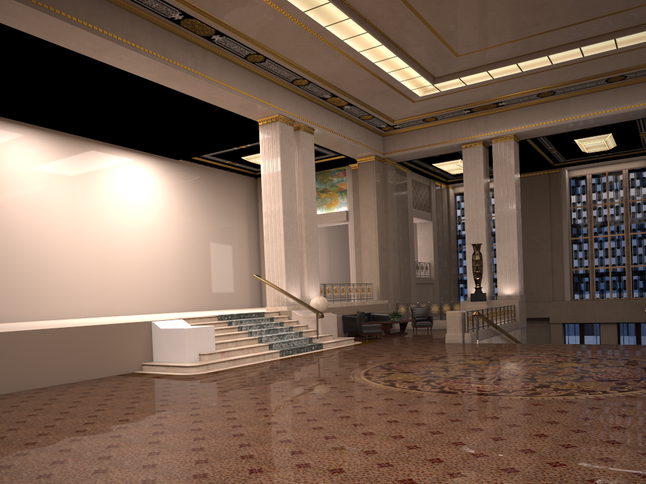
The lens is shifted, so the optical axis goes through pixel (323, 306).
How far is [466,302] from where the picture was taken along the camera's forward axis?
17579 mm

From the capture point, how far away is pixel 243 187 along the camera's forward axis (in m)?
22.6

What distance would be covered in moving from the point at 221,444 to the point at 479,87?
48.6 feet

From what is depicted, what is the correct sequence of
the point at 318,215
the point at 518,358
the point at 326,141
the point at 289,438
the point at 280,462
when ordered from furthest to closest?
the point at 318,215 > the point at 326,141 > the point at 518,358 > the point at 289,438 > the point at 280,462

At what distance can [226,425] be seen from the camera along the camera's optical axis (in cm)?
585

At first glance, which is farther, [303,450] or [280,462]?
[303,450]

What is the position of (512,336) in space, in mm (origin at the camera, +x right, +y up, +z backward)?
(5874, -945, -17220)

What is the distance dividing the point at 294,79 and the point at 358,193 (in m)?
6.88

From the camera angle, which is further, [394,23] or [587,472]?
[394,23]

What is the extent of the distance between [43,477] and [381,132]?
18.2 m

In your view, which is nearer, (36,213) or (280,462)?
(280,462)

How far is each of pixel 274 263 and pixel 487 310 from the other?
607 cm

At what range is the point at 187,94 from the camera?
13447 millimetres

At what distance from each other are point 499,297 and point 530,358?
847cm

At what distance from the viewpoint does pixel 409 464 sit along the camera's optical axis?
4.24 metres

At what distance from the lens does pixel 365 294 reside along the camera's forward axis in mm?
19642

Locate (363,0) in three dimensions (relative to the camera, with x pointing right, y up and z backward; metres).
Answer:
(0.83, 6.35, -11.55)

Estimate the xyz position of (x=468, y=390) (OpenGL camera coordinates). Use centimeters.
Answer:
(192, -112, -734)

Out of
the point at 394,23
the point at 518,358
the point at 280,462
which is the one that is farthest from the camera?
the point at 394,23

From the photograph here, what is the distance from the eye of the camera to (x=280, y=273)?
1543cm

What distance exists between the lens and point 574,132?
1872cm

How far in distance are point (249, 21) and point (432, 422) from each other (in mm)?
10069

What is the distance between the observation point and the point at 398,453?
4.55m
